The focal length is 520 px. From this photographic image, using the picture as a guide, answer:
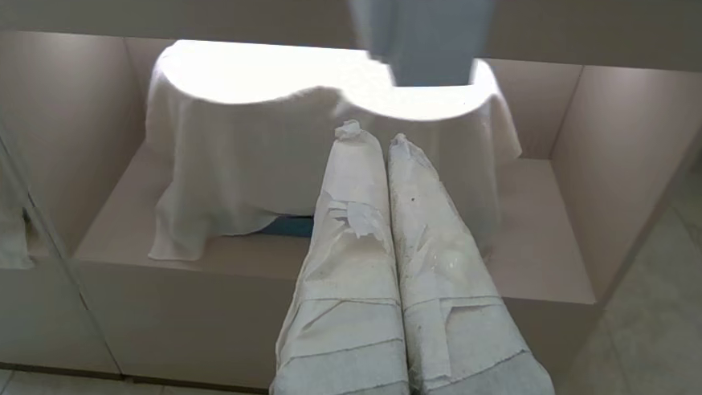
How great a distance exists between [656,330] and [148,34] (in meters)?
1.27

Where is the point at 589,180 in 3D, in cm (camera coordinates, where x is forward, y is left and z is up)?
(85.4, -39.0, 2.9)

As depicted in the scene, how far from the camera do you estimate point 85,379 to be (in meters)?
1.09

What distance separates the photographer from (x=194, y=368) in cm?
103.1

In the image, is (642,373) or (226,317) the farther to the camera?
(642,373)

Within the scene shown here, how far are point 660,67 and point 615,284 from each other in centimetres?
35.4

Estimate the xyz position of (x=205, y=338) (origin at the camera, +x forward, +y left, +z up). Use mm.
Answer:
(948, 267, -257)

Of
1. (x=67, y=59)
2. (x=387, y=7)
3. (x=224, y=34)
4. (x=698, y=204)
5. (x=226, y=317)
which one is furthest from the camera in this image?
(x=698, y=204)

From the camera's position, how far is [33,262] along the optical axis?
2.717ft

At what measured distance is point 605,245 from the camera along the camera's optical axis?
2.588ft

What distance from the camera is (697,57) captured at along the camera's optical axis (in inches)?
20.66

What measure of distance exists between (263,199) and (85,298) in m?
0.37

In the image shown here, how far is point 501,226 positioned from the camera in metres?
0.91

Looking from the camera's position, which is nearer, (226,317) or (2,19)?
(2,19)

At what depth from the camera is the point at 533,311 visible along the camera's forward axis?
2.711ft

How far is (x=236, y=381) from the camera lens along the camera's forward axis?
3.458 ft

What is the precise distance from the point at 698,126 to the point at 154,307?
0.83m

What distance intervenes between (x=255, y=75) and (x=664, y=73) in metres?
0.55

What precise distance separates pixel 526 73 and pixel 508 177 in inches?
7.79

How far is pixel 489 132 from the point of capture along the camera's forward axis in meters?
0.76

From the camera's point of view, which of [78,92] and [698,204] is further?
[698,204]

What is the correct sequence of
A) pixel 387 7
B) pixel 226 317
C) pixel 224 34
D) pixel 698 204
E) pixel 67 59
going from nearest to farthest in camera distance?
pixel 387 7, pixel 224 34, pixel 67 59, pixel 226 317, pixel 698 204

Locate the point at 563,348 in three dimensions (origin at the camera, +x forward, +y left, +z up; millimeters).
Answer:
(891, -360, -255)
